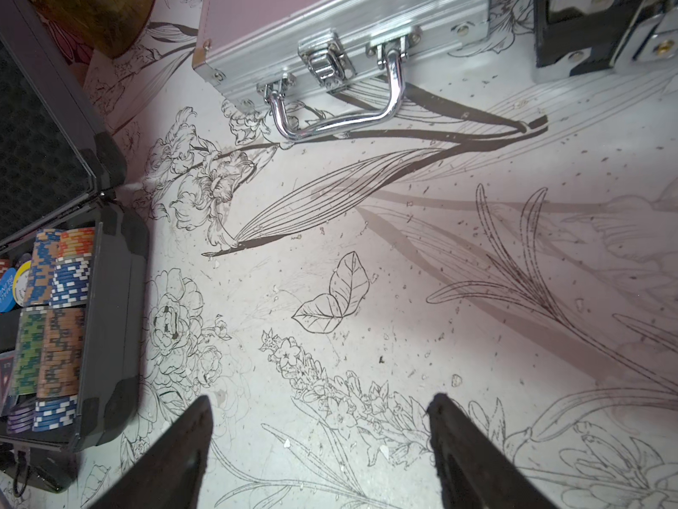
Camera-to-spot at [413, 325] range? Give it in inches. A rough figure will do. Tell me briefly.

Roughly 7 inches from the viewpoint.

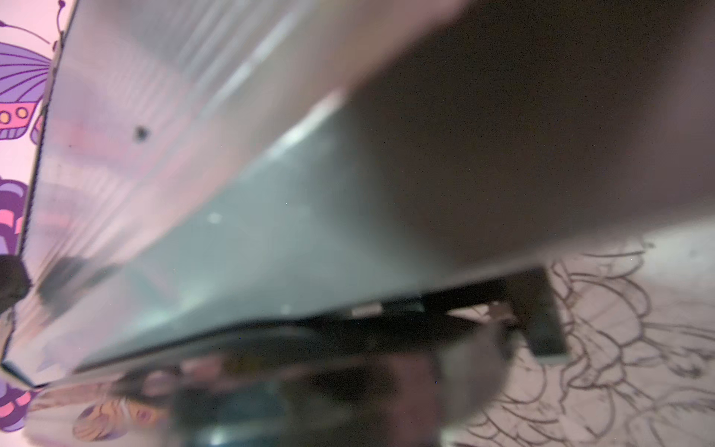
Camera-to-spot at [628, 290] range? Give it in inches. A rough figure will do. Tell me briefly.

Roughly 3 inches from the viewpoint.

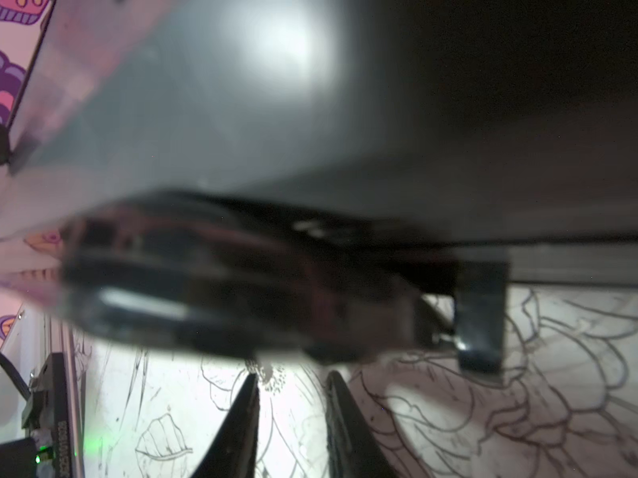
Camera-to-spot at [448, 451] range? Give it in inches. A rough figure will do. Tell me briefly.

Roughly 3 inches from the viewpoint.

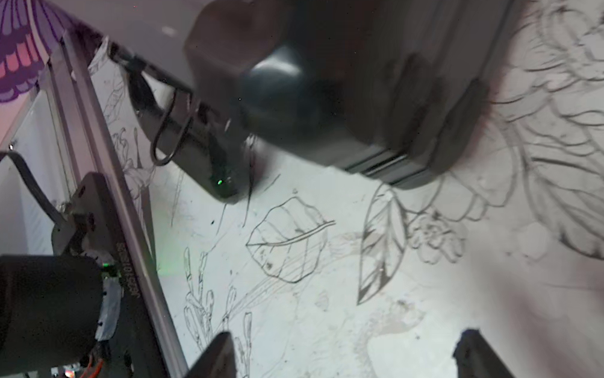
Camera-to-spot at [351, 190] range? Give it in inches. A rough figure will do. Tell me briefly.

Roughly 8 inches from the viewpoint.

